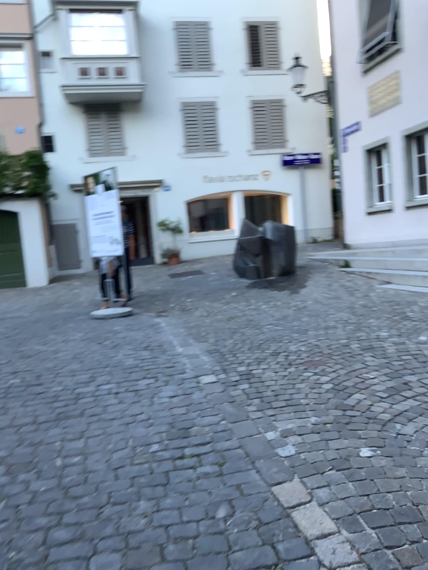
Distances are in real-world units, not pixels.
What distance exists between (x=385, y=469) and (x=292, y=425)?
70 cm

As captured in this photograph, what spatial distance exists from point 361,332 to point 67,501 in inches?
129

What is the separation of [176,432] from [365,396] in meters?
1.28

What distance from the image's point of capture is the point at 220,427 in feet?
9.92

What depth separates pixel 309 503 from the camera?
2.13 metres

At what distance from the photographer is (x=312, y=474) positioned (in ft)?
7.72

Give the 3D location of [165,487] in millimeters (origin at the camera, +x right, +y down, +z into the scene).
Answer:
(-240, 1043, 2387)

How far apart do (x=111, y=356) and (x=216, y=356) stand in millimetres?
1115

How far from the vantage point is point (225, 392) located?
11.9ft

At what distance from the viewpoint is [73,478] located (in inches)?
101

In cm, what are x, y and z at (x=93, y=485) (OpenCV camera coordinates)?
(-62, 107, 247)

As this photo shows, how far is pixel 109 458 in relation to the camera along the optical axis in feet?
9.01

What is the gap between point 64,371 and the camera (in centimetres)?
448

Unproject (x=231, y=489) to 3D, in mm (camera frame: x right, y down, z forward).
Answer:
(91, 1020, 2311)

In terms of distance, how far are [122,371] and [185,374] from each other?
616 millimetres

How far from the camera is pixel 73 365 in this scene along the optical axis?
467 centimetres

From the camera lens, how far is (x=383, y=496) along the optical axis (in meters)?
2.12
